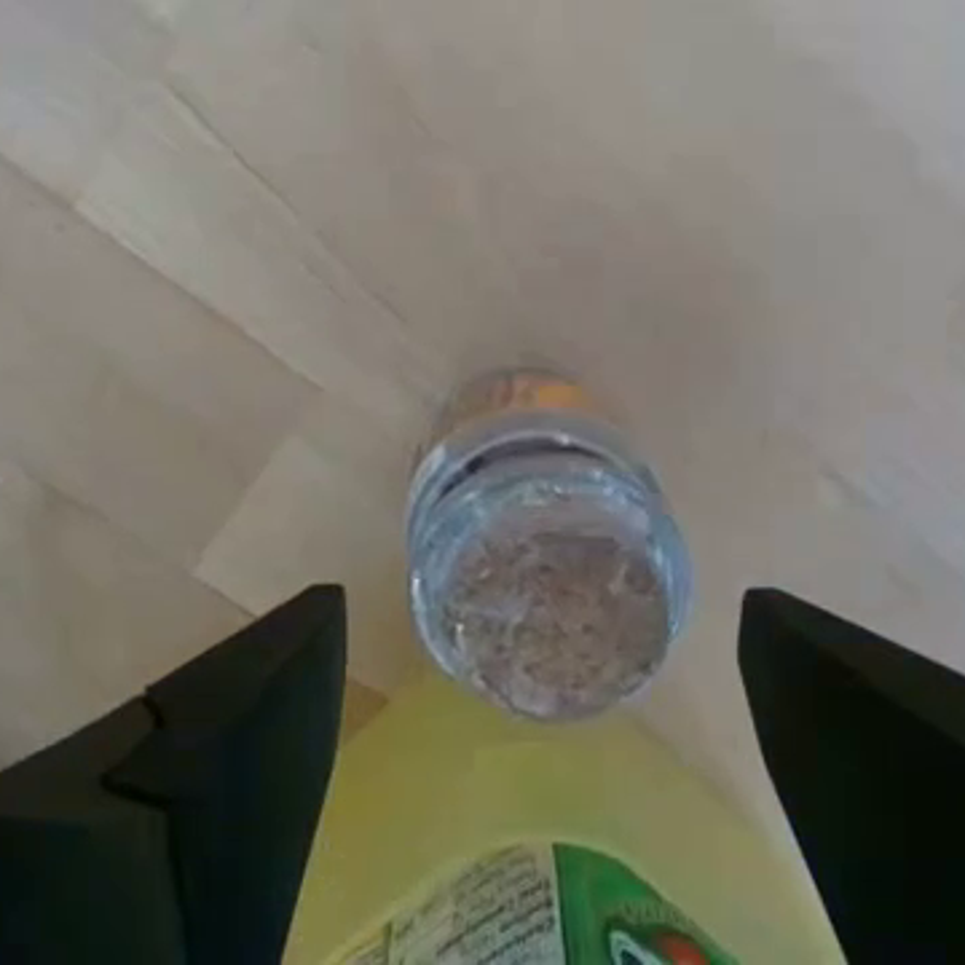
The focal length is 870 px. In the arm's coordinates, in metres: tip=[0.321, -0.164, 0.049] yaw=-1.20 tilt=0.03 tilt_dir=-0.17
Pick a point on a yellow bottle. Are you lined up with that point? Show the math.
Yellow bottle: pixel (475, 832)
Going straight down, the gripper lands at: (551, 619)
Gap right in the picture ≈ -0.010 m
Gap up in the picture ≈ -0.034 m
Picture right, in the arm's axes = (cos(yaw), sin(yaw)) = (cos(-1.20), sin(-1.20)) = (0.362, -0.932)
Picture up, in the arm's axes = (-sin(yaw), cos(yaw)) = (0.932, 0.362)
Move = gap right × picture right + gap up × picture up = -0.010 × (0.362, -0.932) + (-0.034) × (0.932, 0.362) = (-0.035, -0.003) m
Goal = tip + move = (0.321, -0.164) + (-0.035, -0.003) = (0.286, -0.167) m
Distance to move = √((-0.035)² + (-0.003)²) = 0.035 m
Lined up (within 0.02 m)? 0.035 ≥ 0.02, so no
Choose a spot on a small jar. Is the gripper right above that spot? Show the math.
Small jar: pixel (548, 569)
Going straight down, the gripper lands at: (551, 619)
Gap right in the picture ≈ -0.001 m
Gap up in the picture ≈ 0.007 m
Picture right, in the arm's axes = (cos(yaw), sin(yaw)) = (cos(-1.20), sin(-1.20)) = (0.362, -0.932)
Picture up, in the arm's axes = (-sin(yaw), cos(yaw)) = (0.932, 0.362)
Move = gap right × picture right + gap up × picture up = -0.001 × (0.362, -0.932) + 0.007 × (0.932, 0.362) = (0.006, 0.003) m
Goal = tip + move = (0.321, -0.164) + (0.006, 0.003) = (0.327, -0.161) m
Distance to move = √(0.006² + 0.003²) = 0.007 m
Lined up (within 0.02 m)? 0.007 < 0.02, so yes
